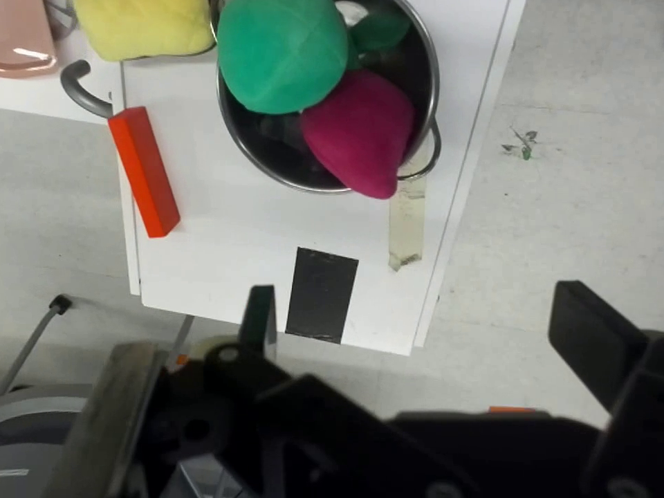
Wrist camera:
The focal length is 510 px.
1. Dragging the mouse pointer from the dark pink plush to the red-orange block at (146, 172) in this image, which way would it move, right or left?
left
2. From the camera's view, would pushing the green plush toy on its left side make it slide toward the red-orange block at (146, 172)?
no
